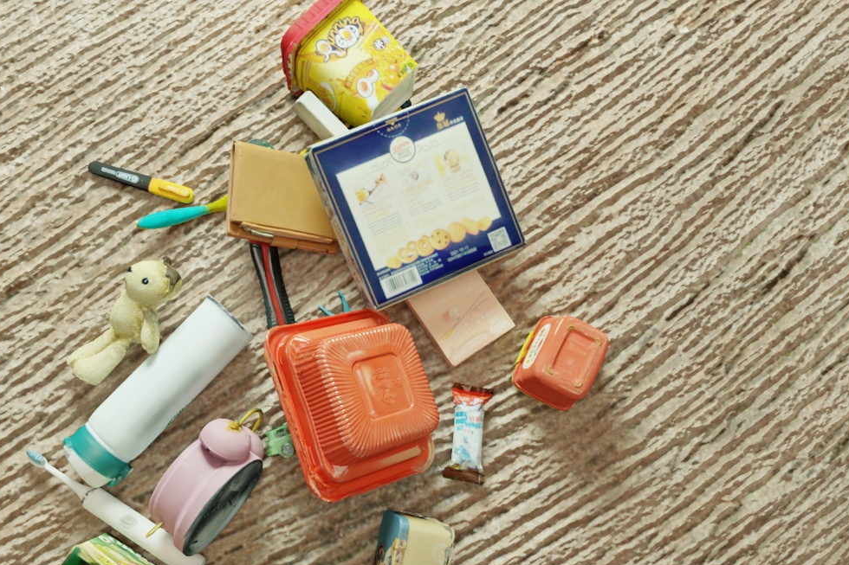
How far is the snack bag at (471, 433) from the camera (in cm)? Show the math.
Edge pixels: (474, 386), (463, 481)
True size ≈ 10.3 cm
Size in the image = √((474 - 463)² + (481 - 386)²) = 96 px
Focal length ≈ 790 px
Distance from the camera = focal length × true size / size in the image = 790 × 10.3 / 96 = 84.8 cm
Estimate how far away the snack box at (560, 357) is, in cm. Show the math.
Edge pixels: (581, 320), (539, 401)
True size ≈ 9.7 cm
Size in the image = √((581 - 539)² + (401 - 320)²) = 91 px
Distance from the camera = focal length × true size / size in the image = 790 × 9.7 / 91 = 84.2 cm
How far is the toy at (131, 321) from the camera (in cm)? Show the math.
Edge pixels: (169, 258), (85, 383)
True size ≈ 15.7 cm
Size in the image = √((169 - 85)² + (383 - 258)²) = 151 px
Distance from the camera = focal length × true size / size in the image = 790 × 15.7 / 151 = 82.1 cm
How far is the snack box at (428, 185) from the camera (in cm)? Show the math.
Edge pixels: (384, 117), (450, 280)
True size ≈ 18.5 cm
Size in the image = √((450 - 384)² + (280 - 117)²) = 176 px
Distance from the camera = focal length × true size / size in the image = 790 × 18.5 / 176 = 83.0 cm
